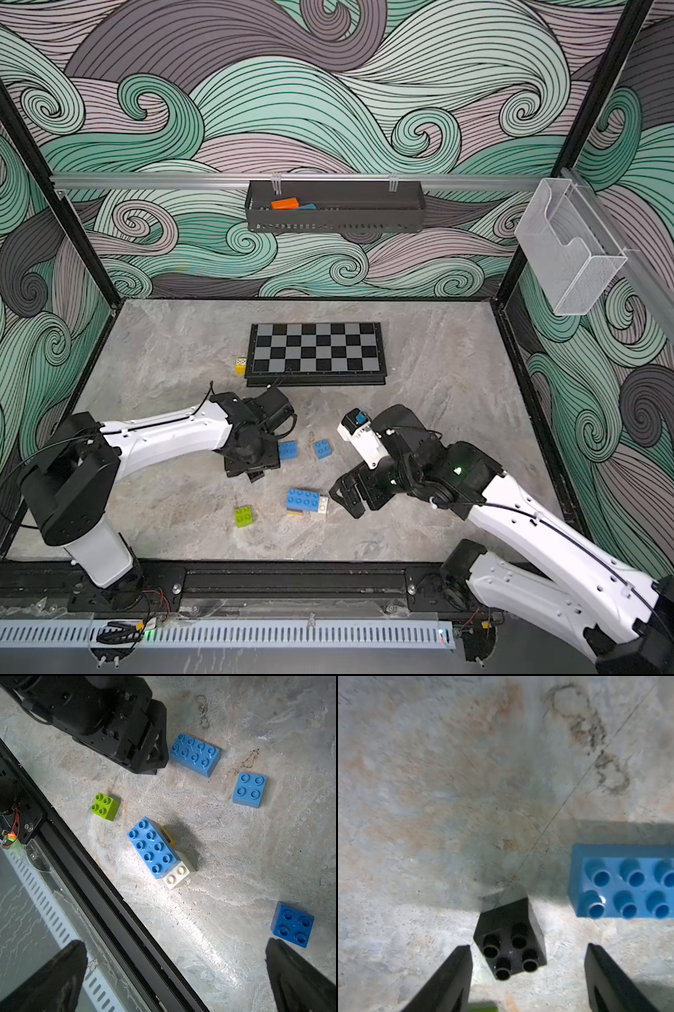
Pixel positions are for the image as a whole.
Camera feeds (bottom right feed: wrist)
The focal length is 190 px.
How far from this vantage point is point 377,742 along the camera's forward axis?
0.314 ft

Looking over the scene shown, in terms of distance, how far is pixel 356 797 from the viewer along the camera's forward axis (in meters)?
0.105

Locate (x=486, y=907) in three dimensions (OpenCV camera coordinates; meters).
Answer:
(-0.011, 0.037, 0.118)

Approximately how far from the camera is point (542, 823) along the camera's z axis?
99mm

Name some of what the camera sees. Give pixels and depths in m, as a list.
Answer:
- small black square brick [510,938]: 0.098 m

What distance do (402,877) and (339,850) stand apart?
0.035m

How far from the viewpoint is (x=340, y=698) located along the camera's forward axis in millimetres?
92

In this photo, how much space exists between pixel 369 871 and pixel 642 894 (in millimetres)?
148

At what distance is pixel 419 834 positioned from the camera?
0.108m

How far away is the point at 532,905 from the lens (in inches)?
4.52

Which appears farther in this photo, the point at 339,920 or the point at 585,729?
the point at 339,920

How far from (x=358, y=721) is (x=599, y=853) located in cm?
12.5

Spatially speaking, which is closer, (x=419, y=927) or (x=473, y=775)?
(x=473, y=775)

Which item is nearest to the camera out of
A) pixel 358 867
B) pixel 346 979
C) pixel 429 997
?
pixel 429 997

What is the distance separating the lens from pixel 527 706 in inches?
3.34

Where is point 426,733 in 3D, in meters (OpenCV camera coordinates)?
(-0.036, -0.048, 0.093)

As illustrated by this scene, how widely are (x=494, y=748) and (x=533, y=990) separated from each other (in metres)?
0.153

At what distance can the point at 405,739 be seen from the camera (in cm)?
9.4
